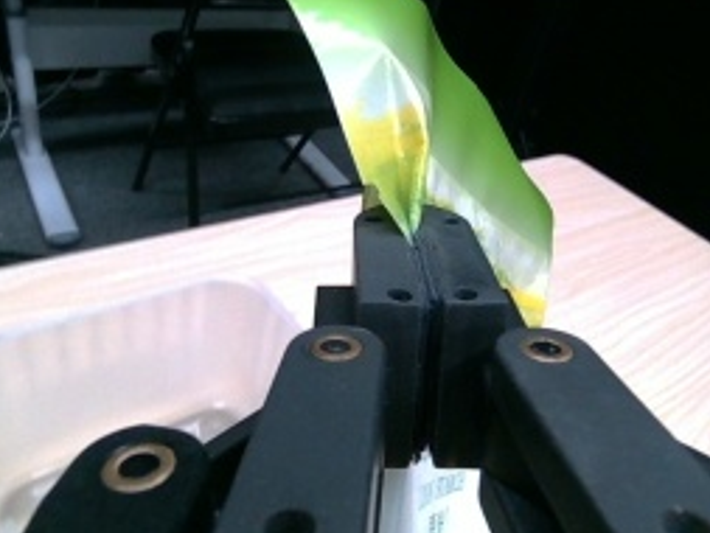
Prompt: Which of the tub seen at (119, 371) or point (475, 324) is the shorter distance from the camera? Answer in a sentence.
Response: Of the tub seen at (119, 371) and point (475, 324), the shallower in depth is point (475, 324).

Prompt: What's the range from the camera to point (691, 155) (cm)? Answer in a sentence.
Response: Looking through the camera, point (691, 155) is about 117.9 centimeters away.

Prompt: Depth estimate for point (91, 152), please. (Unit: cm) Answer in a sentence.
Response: The camera's distance to point (91, 152) comes out to 174.4 centimeters.

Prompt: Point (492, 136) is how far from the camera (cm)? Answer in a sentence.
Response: Looking through the camera, point (492, 136) is about 13.7 centimeters away.

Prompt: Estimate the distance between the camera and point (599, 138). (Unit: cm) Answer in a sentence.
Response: Measured from the camera, point (599, 138) is 136.3 centimeters away.

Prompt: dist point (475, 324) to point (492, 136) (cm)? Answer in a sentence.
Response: The distance of point (475, 324) from point (492, 136) is about 6.7 centimeters.

